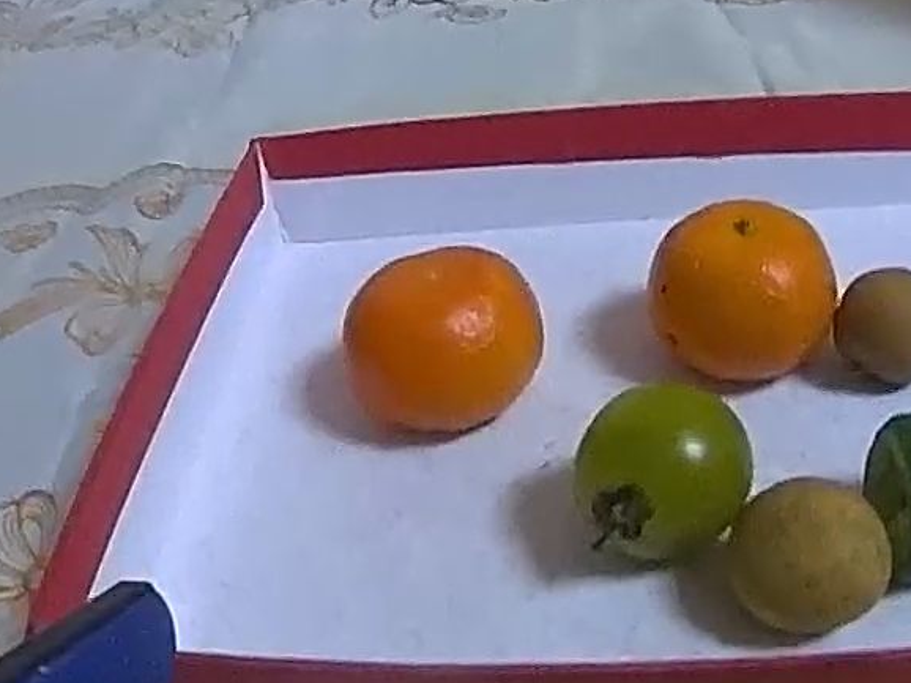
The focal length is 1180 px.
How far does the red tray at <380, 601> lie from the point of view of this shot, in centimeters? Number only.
22.3
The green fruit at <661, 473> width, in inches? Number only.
1.3
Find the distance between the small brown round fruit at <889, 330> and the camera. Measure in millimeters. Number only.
256
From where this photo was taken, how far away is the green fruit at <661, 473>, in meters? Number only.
0.210
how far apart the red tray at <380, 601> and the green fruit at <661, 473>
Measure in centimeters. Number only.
6.2
